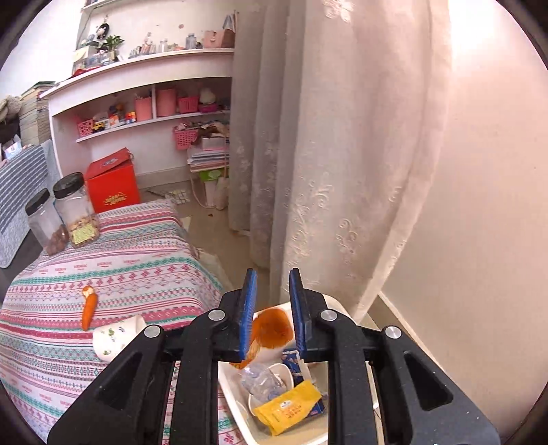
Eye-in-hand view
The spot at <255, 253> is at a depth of 676mm.
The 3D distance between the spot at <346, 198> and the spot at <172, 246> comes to 363mm.
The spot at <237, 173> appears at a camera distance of 702mm.
